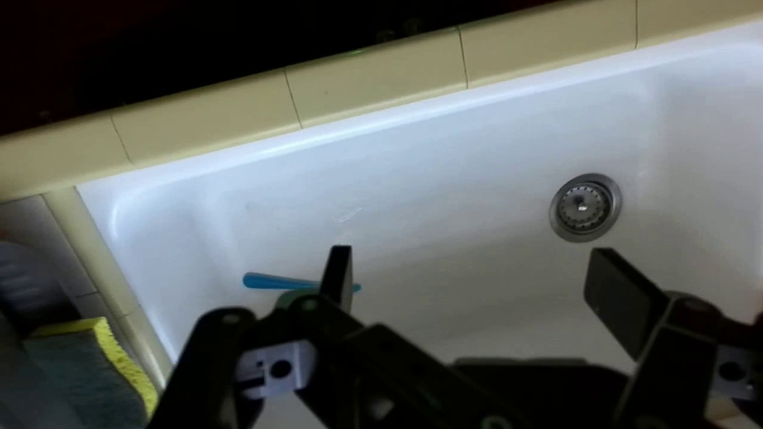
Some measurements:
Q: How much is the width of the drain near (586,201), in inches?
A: Approximately 4.4 in.
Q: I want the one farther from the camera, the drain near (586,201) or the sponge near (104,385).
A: It would be the drain.
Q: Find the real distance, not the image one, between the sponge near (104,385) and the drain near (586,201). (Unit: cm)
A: ~64.1 cm
